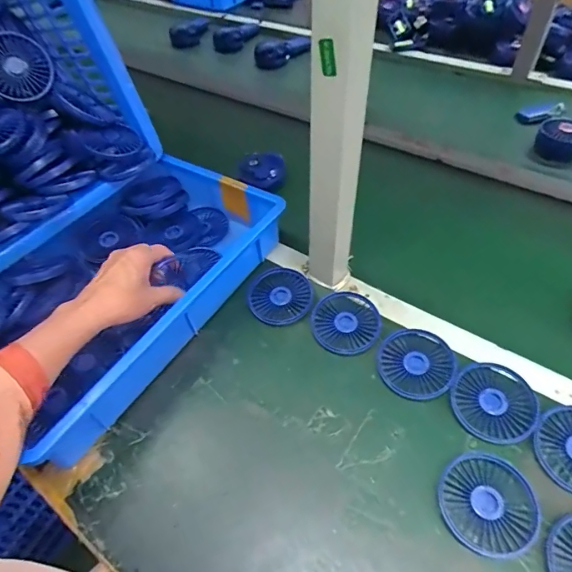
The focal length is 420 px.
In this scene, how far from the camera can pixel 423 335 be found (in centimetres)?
51.0

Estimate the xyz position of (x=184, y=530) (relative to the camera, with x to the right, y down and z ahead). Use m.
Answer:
(-0.103, 0.247, 0.421)

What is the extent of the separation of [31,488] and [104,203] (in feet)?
1.246

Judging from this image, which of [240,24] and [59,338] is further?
[240,24]

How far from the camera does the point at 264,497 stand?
433mm

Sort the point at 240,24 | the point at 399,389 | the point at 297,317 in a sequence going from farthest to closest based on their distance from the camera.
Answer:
the point at 240,24, the point at 297,317, the point at 399,389

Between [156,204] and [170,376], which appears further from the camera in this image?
[156,204]

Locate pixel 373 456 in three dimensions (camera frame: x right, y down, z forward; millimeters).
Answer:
(93, 182, 444)

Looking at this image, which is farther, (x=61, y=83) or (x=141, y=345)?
(x=61, y=83)

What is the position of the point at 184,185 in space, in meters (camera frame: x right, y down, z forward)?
(-0.165, -0.162, 0.671)

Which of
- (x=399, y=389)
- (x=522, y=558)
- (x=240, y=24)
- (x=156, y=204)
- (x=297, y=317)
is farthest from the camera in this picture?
(x=240, y=24)

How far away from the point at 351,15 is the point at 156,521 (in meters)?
0.505

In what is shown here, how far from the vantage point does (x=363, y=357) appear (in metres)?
0.511

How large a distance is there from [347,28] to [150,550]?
0.514 m

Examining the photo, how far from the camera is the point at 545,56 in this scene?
0.977 metres

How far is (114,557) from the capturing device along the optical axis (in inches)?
16.05

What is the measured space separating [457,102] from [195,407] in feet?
3.356

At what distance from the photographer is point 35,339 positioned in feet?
1.328

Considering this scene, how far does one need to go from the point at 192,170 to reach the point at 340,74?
356 mm

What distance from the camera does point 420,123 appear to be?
1.135m

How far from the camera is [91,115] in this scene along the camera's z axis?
61.0 cm

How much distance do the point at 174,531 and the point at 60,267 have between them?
0.382 m

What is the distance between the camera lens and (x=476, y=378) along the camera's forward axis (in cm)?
47.1
